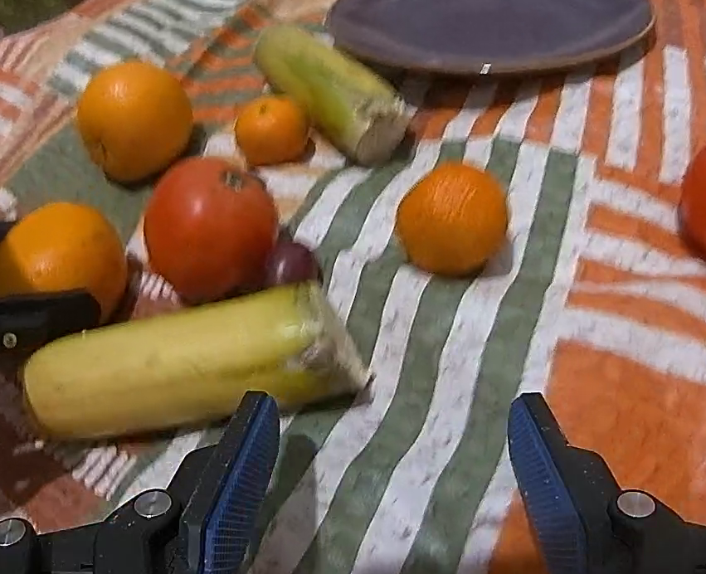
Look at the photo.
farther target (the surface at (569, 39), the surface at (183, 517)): surface at (569, 39)
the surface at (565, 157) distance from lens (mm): 185
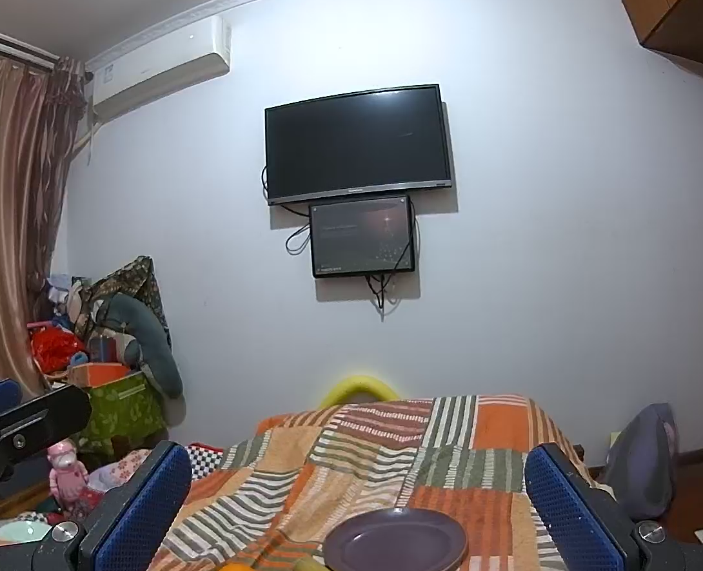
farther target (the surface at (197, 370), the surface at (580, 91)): surface at (197, 370)
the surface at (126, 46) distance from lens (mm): 1771
